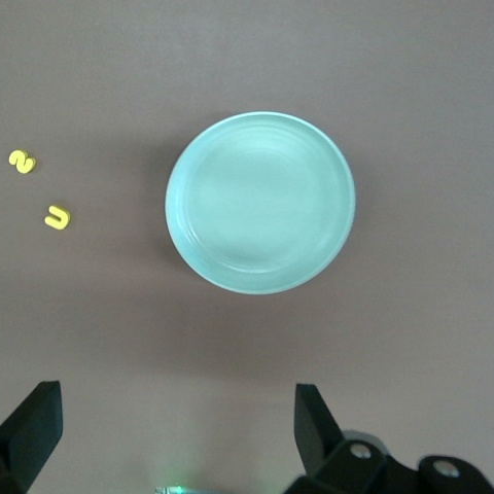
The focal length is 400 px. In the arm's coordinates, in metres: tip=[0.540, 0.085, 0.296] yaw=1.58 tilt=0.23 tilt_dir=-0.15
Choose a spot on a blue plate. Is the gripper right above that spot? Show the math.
Blue plate: at (259, 203)
Where the gripper would land: (205, 211)
Gap right in the picture ≈ 0.060 m
Gap up in the picture ≈ 0.009 m
Picture right, in the arm's axes = (cos(yaw), sin(yaw)) = (cos(1.58), sin(1.58)) = (-0.009, 1.000)
Picture up, in the arm's axes = (-sin(yaw), cos(yaw)) = (-1.000, -0.009)
Move = gap right × picture right + gap up × picture up = 0.060 × (-0.009, 1.000) + 0.009 × (-1.000, -0.009) = (-0.010, 0.060) m
New position = tip + move = (0.540, 0.085) + (-0.010, 0.060) = (0.530, 0.145) m
Distance to move = √((-0.010)² + 0.060²) = 0.061 m
Lined up (within 0.02 m)? 0.061 ≥ 0.02, so no
